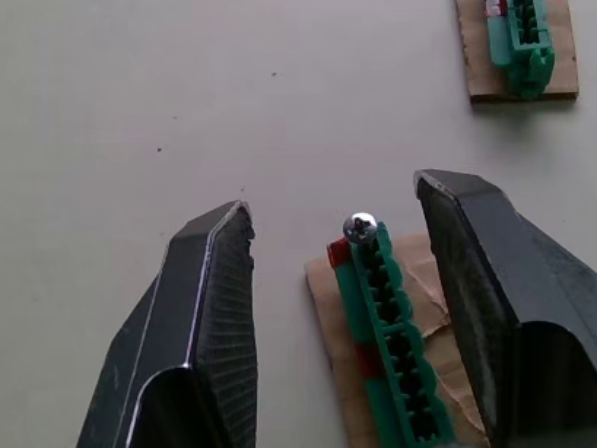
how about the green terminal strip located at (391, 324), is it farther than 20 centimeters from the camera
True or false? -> false
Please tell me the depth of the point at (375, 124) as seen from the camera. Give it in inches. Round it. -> Roughly 6 inches from the viewpoint.
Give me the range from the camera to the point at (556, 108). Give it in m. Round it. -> The point at (556, 108) sits about 0.14 meters away.
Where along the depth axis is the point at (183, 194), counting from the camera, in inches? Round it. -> It's roughly 6 inches from the lens.
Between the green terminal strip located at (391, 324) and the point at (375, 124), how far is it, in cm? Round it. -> It's about 6 centimeters.
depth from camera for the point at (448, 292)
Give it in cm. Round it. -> About 9 centimeters from the camera.
